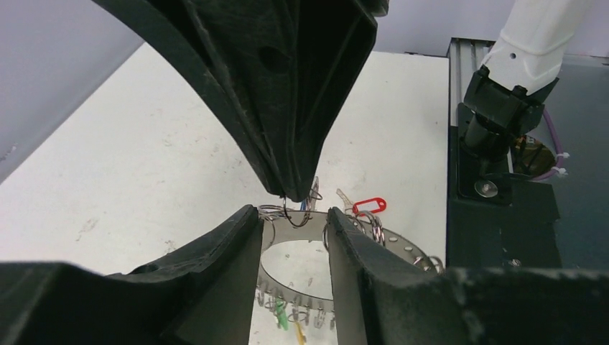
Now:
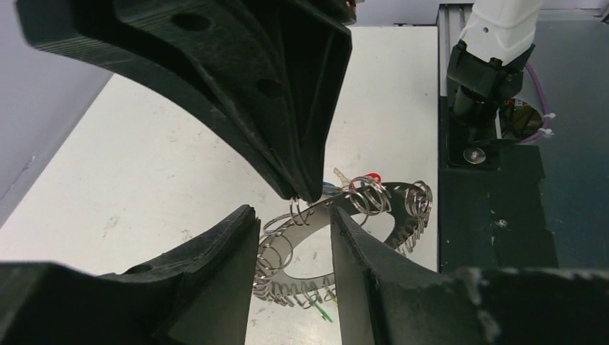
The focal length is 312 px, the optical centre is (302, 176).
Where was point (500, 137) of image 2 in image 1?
[512, 172]
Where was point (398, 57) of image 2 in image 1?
[408, 83]
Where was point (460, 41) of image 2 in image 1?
[483, 67]
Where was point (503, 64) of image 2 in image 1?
[528, 93]
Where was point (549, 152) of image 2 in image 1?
[562, 192]
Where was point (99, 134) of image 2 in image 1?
[89, 130]
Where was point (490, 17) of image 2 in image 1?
[519, 43]
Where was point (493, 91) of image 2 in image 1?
[513, 122]
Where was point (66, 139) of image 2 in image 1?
[53, 132]
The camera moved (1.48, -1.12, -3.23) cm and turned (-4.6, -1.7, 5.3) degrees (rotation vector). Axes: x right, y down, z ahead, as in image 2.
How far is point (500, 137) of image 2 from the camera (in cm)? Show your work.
Match in image 1: (512, 172)
Lens distortion: small
Without the rotation = (512, 172) rotated by (4.6, 1.7, -5.3) degrees = (525, 126)
Parallax in x = 525 - 500 = 25 px
Pixels from centre = 525 - 302 = 223 px
Depth = (focal length × move right - pixels from centre × move ahead) / parallax = (312 × 1.48 - 223 × (-3.23)) / 25 = (461.76 - (-720.29)) / 25 = 1182.05 / 25 = 47.3 cm
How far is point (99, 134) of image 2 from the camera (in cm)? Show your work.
Match in image 1: (89, 130)
Lens distortion: small
Without the rotation = (89, 130) rotated by (4.6, 1.7, -5.3) degrees = (95, 125)
Parallax in y = 125 - 134 = -9 px, too small to triangulate
Depth ≈ 61.7 cm
